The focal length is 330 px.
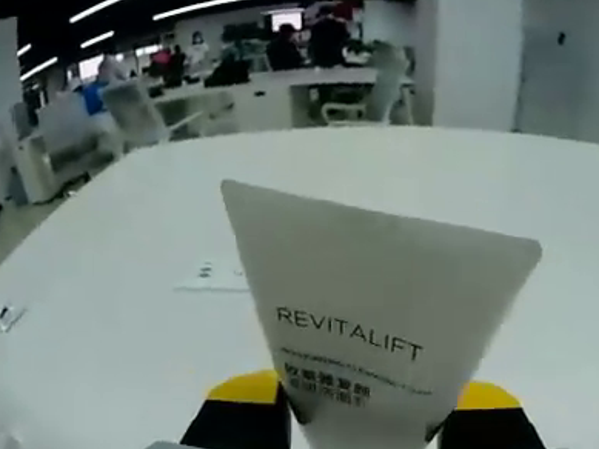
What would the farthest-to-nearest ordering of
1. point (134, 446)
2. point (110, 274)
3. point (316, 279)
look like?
point (110, 274) → point (134, 446) → point (316, 279)

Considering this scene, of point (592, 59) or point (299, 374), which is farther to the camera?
point (592, 59)

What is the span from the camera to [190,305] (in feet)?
1.005

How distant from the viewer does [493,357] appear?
0.210m

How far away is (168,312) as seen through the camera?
0.978ft

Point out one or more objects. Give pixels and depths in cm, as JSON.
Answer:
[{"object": "upright tube", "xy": [373, 334], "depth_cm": 6.2}]

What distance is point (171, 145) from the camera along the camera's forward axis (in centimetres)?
85.8

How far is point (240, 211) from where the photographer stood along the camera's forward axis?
6.4 centimetres

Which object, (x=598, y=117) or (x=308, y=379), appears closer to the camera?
(x=308, y=379)

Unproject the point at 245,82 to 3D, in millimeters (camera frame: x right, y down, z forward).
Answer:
(-430, -1047, 2239)

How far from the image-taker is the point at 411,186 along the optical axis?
1.592 feet

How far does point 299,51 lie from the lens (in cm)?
367.4

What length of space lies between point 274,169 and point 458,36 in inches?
88.25

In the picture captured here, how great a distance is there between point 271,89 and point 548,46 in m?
2.582

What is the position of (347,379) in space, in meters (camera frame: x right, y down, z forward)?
(0.010, 0.037, 0.071)

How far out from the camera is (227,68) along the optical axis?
7.267 ft

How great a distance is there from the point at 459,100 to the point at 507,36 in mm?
718

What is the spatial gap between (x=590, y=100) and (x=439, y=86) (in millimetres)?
1315
